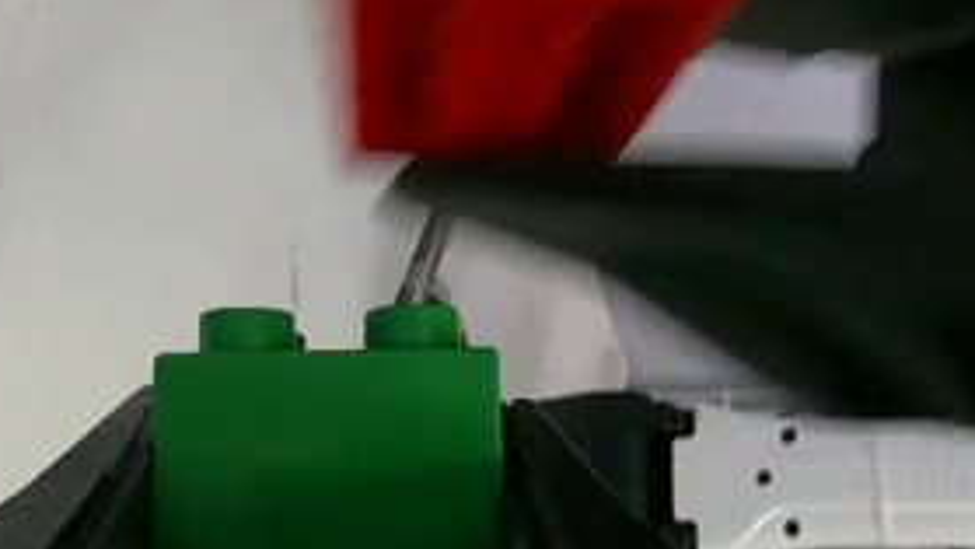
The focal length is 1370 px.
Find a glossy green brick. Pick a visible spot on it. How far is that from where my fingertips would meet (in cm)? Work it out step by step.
Where the fingertips would meet: at (335, 416), depth ≈ 14.9 cm
Glossy green brick: at (323, 421), depth ≈ 12.2 cm
Forward = object depth − fingertip depth = 12.2 − 14.9 = -2.7 cm
Right of the fingertips ≈ 0.0 cm
Down from the fingertips ≈ -0.3 cm
Straight-line distance = √(forward² + right² + down²) = √((-2.7)² + 0.0² + (-0.3)²) = 2.7 cm
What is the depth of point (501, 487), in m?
0.12
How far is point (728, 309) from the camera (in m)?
0.17
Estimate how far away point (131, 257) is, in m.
0.49
